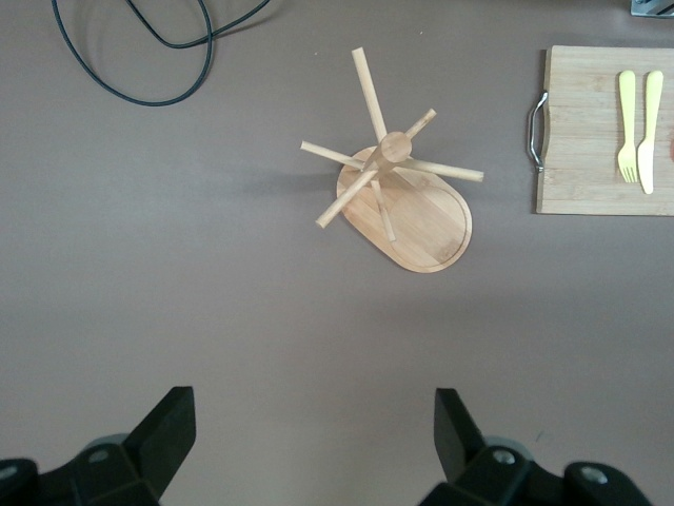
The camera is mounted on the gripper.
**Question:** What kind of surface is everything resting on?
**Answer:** A plain grey surface

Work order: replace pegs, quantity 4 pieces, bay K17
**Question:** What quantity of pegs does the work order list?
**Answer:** The work order lists 4 pieces.

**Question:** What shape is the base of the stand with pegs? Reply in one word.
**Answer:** Oval

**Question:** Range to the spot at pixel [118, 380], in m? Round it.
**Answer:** Around 0.63 metres.

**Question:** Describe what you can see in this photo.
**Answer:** A pale wooden stand with several pegs and an oval base sits near the middle of a plain surface. To the right, a fork and a knife lie on a wooden board with a metal handle, and a dark cable loops across the upper left. Two black gripper fingers reach in from the bottom edge.

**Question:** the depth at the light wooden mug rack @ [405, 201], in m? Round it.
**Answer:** 0.60 metres, roughly.

